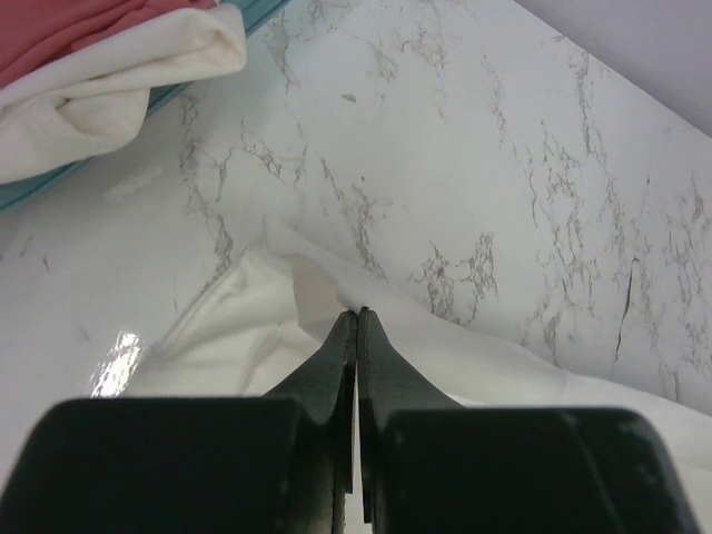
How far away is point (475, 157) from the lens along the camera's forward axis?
0.353 metres

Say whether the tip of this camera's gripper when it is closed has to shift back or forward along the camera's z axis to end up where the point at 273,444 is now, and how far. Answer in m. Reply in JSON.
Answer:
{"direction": "back", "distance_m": 0.117}

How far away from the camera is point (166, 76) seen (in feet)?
0.597

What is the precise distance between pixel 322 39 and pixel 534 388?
0.284 meters

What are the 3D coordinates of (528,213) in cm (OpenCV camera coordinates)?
(13.9, -4.7, 36.3)

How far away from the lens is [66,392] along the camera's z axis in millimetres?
240

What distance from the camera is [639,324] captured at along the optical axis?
0.388 metres

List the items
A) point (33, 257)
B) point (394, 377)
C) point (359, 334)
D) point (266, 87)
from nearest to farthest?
point (394, 377)
point (359, 334)
point (33, 257)
point (266, 87)

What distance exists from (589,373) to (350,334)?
1.043ft

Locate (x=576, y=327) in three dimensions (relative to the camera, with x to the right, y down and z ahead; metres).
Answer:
(0.180, 0.049, 0.364)

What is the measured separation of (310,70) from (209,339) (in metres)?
0.201

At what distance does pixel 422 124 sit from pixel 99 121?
232 mm

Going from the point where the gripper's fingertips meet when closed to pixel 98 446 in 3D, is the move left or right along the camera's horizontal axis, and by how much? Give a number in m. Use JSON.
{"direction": "left", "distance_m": 0.018}

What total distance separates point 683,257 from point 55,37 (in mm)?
507

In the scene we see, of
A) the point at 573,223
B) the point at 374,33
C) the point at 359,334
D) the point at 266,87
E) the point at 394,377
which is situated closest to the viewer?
the point at 394,377

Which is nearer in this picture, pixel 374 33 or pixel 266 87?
pixel 266 87

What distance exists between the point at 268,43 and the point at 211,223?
0.137 metres

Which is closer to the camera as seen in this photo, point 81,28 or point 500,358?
point 81,28

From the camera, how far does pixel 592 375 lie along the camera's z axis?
363 mm

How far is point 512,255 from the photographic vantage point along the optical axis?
13.86 inches

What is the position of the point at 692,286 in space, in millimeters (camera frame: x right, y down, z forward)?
(321, 17, 418)

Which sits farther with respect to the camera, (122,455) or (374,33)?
(374,33)

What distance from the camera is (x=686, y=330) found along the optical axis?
0.408 metres

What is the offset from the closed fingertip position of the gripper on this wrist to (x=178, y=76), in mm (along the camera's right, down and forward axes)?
(-77, -101, 36)

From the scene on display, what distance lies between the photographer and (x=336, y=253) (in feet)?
0.995

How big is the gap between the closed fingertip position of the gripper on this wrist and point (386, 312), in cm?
7.9

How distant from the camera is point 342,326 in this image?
0.407 ft
